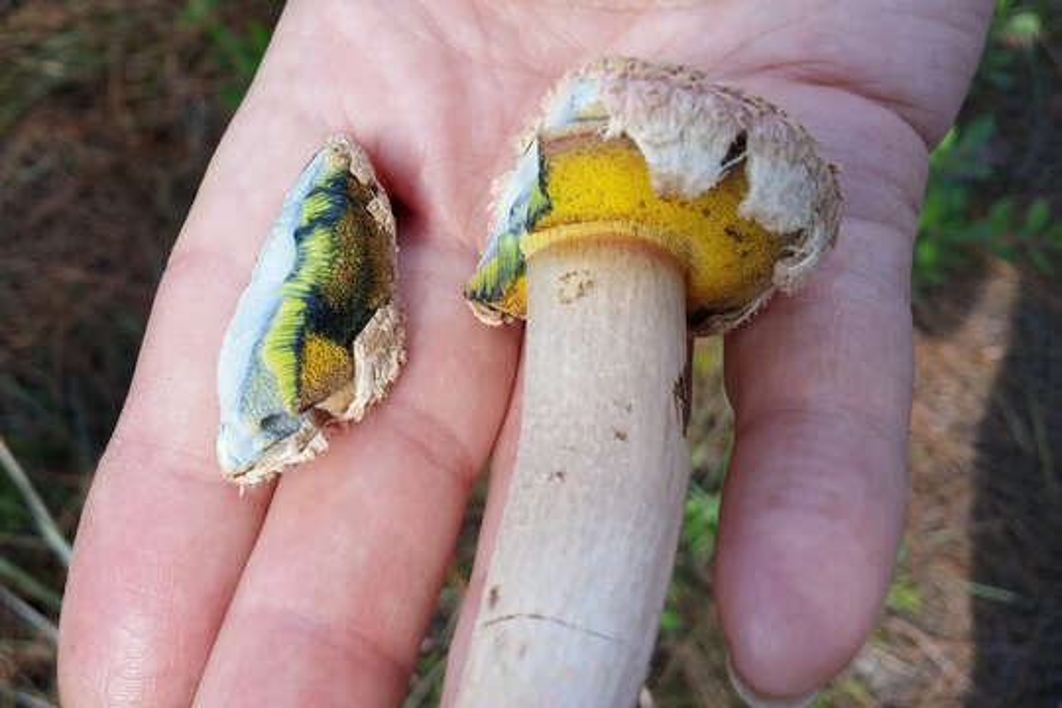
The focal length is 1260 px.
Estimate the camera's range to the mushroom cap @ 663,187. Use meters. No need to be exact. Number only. 0.13
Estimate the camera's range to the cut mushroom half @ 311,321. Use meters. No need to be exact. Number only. 0.15
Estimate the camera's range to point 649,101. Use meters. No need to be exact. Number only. 0.13
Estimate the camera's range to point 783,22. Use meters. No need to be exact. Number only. 0.18
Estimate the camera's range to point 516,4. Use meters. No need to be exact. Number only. 0.19
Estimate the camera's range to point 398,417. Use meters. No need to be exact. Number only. 0.16
